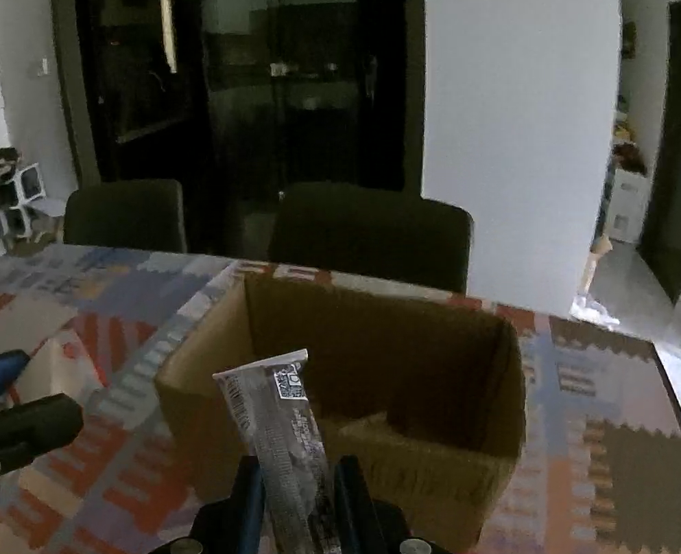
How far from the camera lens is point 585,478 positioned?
1.114ft

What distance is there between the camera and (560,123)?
1.119 m

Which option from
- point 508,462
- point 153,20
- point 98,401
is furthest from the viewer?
point 153,20

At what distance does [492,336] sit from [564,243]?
116.6cm

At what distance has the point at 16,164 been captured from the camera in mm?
1613

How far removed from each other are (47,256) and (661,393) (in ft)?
3.953

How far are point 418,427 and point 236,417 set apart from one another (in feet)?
0.991

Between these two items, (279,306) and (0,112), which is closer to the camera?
(279,306)

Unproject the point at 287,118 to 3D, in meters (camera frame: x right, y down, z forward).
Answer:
(-0.183, -0.591, 1.482)

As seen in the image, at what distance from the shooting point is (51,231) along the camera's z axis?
1688mm

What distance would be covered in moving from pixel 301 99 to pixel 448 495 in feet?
4.771

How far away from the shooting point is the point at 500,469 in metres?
0.193

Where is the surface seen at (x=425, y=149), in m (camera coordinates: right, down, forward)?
(0.271, -0.410, 1.289)

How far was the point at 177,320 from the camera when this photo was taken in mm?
571

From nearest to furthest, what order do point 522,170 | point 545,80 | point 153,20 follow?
point 545,80 < point 522,170 < point 153,20

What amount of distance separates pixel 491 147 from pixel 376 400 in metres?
1.085

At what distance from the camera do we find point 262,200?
1.677m

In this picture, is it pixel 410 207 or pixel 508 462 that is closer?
pixel 508 462

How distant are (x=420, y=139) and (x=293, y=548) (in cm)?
131.4

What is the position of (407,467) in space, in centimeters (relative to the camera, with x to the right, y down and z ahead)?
(3.8, 10.2, 21.2)

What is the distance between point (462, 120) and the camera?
3.973 ft

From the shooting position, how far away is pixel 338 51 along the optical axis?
1.311 metres
